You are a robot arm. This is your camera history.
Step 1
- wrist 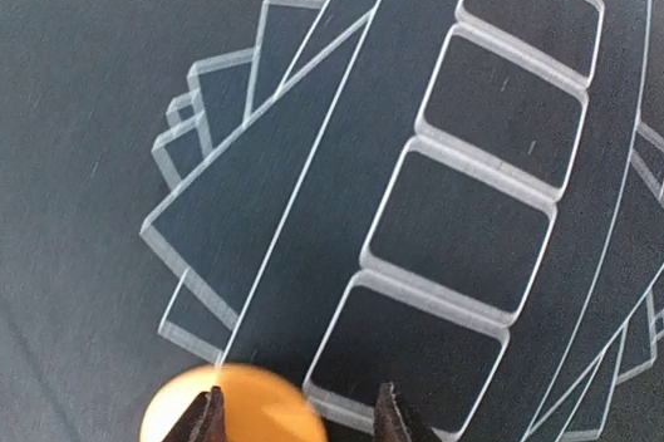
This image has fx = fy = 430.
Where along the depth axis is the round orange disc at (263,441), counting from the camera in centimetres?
9.2 cm
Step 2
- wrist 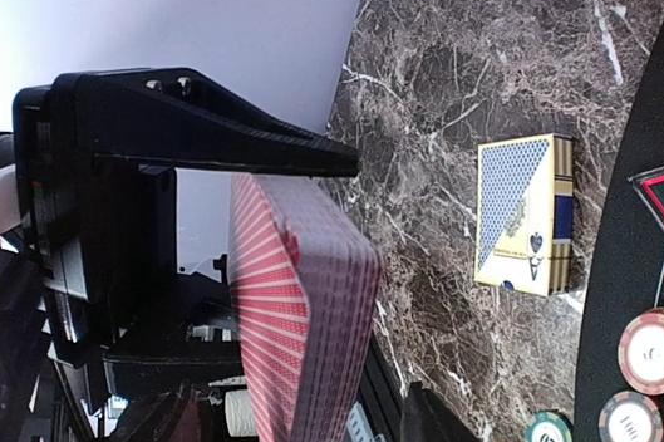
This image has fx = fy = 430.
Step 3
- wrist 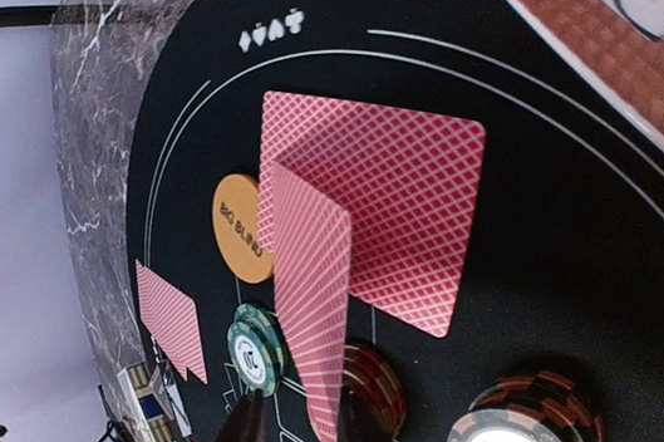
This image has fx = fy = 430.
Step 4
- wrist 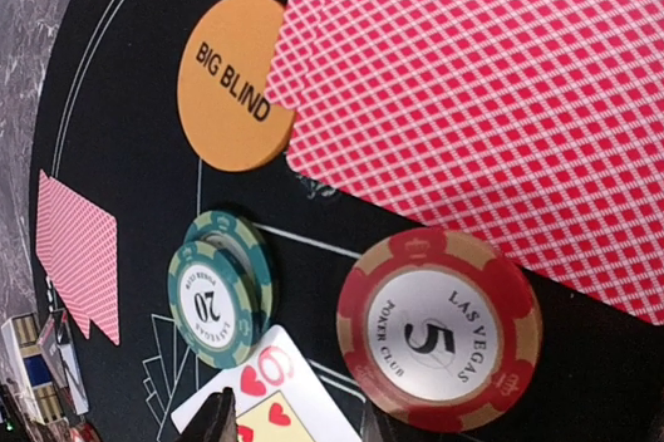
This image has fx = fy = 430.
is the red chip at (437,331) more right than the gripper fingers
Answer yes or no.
yes
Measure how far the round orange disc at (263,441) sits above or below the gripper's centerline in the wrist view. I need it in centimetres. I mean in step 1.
down by 0.7 cm
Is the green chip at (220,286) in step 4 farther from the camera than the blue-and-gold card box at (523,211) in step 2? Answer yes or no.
no
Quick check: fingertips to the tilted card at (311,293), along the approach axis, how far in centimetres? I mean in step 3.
5.4 cm
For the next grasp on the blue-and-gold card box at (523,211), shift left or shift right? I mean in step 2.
right
